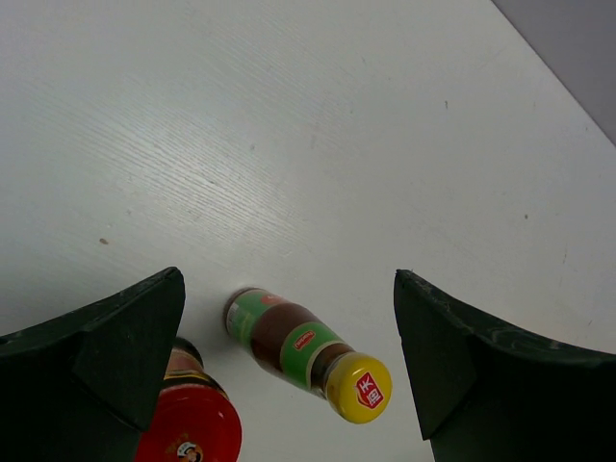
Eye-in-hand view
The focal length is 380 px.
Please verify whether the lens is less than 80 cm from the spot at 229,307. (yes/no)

Yes.

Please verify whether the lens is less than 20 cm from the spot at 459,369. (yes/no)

Yes.

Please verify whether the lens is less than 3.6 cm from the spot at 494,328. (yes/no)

No.

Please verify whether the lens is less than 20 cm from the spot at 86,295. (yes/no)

No.

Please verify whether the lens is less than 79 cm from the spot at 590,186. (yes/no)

Yes.

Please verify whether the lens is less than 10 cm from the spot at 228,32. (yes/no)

No.

